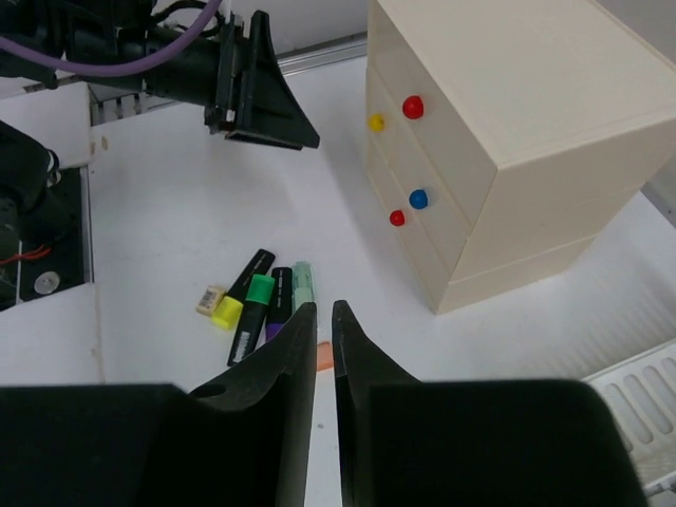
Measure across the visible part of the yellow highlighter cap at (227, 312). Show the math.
Real size ~ 3.3 cm
Edges: (220, 327), (234, 299)
Size in pixels = sqrt((234 - 220)**2 + (327 - 299)**2) = 31 px
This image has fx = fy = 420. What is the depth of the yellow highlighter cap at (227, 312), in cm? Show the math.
Depth = focal length * real size / size in pixels = 420 * 3.3 / 31 = 44.7 cm
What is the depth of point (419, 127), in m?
0.36
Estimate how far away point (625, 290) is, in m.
0.47
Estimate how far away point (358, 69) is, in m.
0.69
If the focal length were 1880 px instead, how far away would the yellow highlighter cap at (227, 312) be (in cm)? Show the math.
Depth = focal length * real size / size in pixels = 1880 * 3.3 / 31 = 200.1 cm
